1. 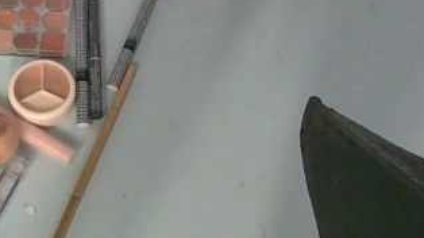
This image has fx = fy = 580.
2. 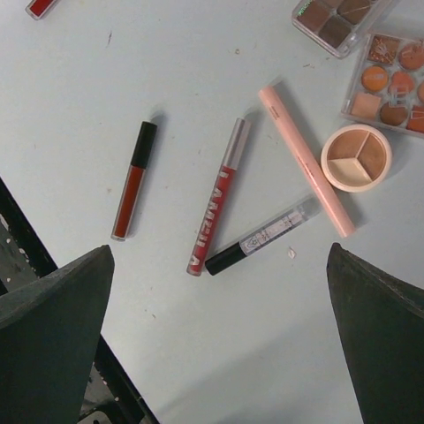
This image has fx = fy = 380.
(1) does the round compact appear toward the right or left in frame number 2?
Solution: right
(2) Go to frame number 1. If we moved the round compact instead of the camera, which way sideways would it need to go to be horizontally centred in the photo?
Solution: right
